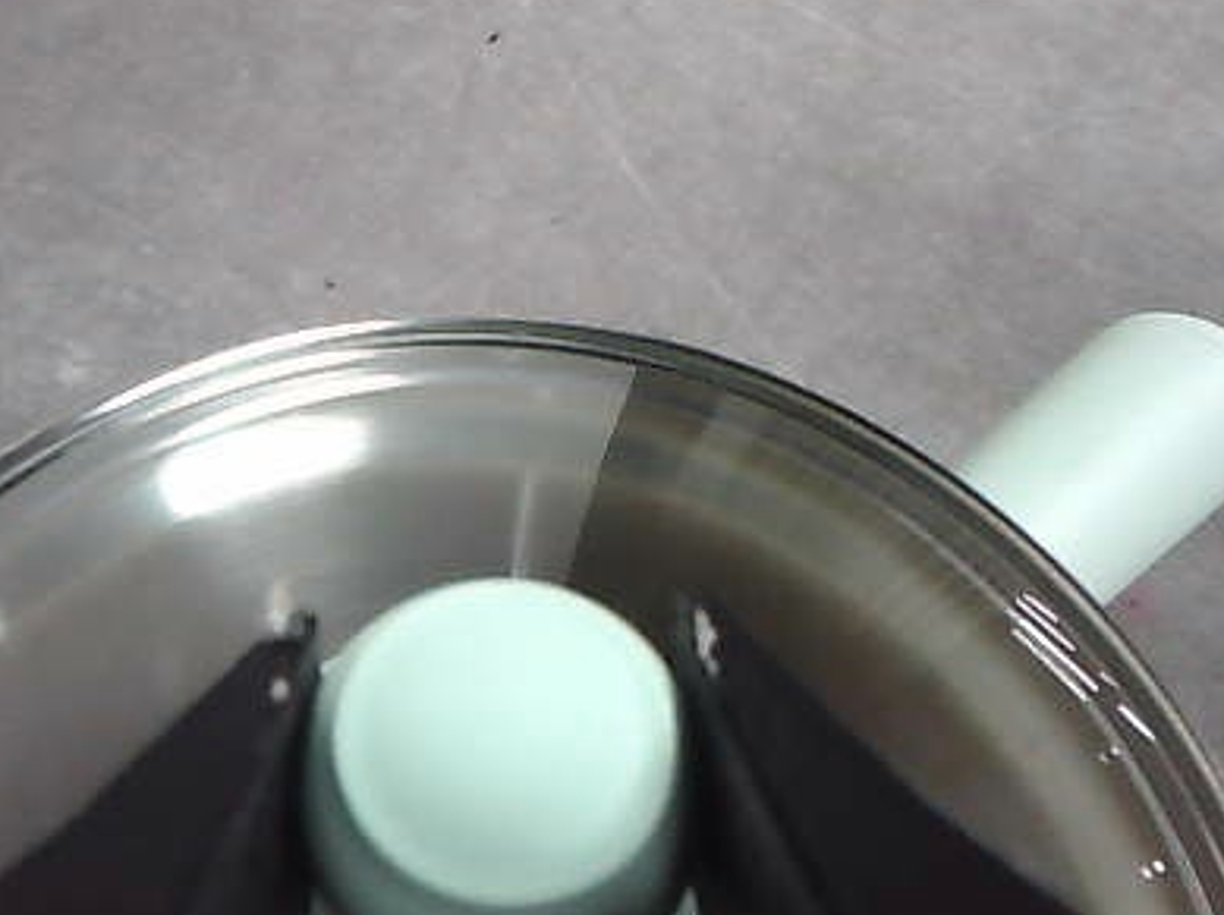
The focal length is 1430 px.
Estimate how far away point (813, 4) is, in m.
0.499
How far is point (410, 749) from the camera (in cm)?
9.8
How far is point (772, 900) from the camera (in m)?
0.088
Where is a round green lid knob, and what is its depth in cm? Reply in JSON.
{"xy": [492, 749], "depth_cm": 9.8}
